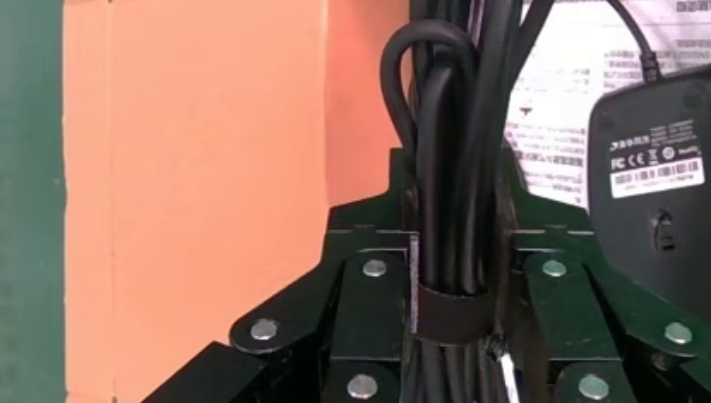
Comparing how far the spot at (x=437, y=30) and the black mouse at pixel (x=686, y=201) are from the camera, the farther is the black mouse at pixel (x=686, y=201).
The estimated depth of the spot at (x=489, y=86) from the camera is 5.4 in.
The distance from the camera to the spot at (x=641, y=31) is 9.7 in.
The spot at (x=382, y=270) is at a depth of 4.9 in.
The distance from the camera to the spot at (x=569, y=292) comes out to 4.5 in.
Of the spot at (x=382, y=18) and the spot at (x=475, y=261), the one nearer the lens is the spot at (x=475, y=261).
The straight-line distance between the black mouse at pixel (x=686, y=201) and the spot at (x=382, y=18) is 5.7 in.
